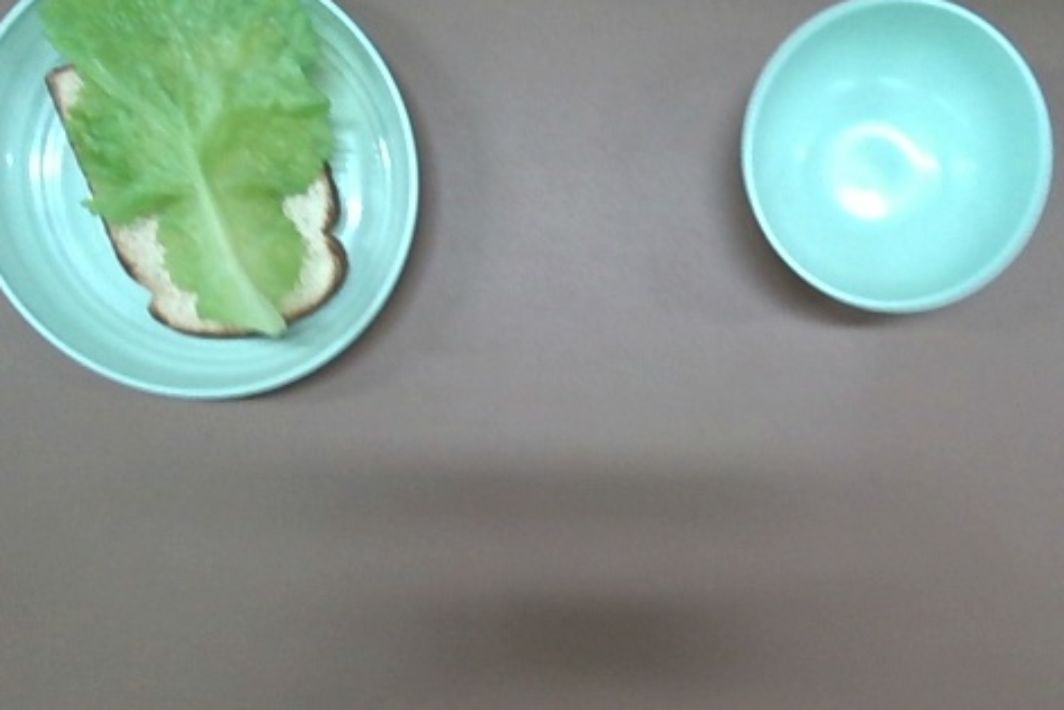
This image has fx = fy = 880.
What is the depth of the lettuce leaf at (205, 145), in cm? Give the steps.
Physical size ~ 11.2 cm
Endpoints: (82, 170), (331, 121)
Apparent size = sqrt((331 - 82)**2 + (170 - 121)**2) = 254 px
Depth = focal length * physical size / apparent size = 880 * 11.2 / 254 = 38.8 cm
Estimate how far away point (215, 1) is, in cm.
37.8
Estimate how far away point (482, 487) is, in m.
0.436
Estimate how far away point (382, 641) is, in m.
0.441
